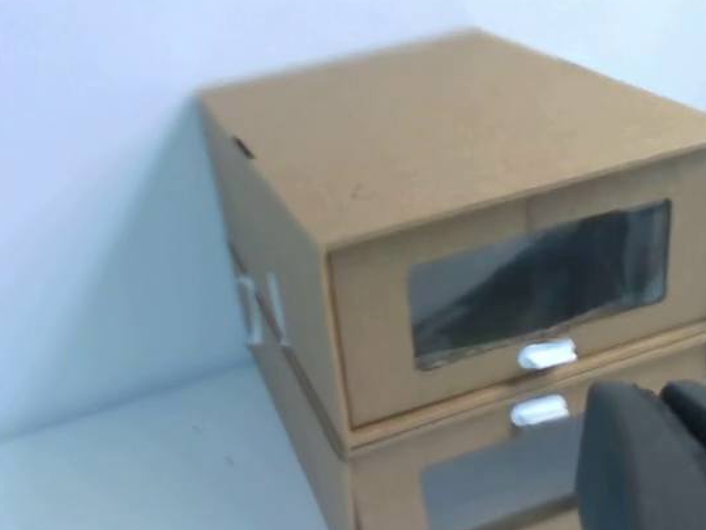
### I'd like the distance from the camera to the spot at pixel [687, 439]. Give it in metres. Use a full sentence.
The camera sees the spot at pixel [687, 439] at a depth of 0.098 metres.

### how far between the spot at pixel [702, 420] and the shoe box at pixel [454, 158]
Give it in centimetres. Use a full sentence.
The distance of the spot at pixel [702, 420] from the shoe box at pixel [454, 158] is about 40.3 centimetres.

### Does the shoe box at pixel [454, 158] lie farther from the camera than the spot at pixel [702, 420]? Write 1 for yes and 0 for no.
1

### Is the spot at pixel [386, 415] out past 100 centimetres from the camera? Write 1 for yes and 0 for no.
0

